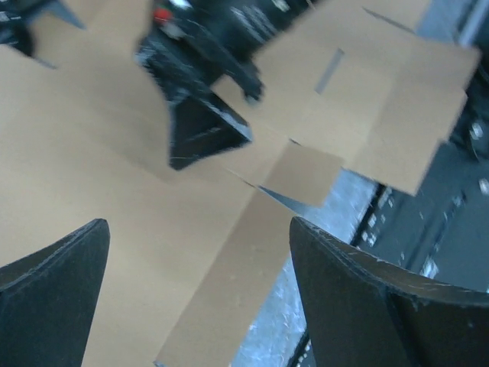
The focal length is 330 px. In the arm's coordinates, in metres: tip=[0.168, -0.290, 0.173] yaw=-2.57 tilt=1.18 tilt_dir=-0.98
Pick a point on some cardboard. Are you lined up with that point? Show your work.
Cardboard: at (34, 156)
Where the gripper would land if lowered straight down: (208, 255)
Gap right in the picture ≈ -0.174 m
Gap up in the picture ≈ 0.100 m
Picture right, in the arm's axes = (cos(yaw), sin(yaw)) = (cos(-2.57), sin(-2.57)) = (-0.841, -0.541)
Picture up, in the arm's axes = (-sin(yaw), cos(yaw)) = (0.541, -0.841)
Move = gap right × picture right + gap up × picture up = -0.174 × (-0.841, -0.541) + 0.100 × (0.541, -0.841) = (0.200, 0.010) m
Goal = tip + move = (0.168, -0.290) + (0.200, 0.010) = (0.368, -0.280) m
Distance to move = √(0.200² + 0.010²) = 0.200 m
Lined up (within 0.02 m)? 0.200 ≥ 0.02, so no
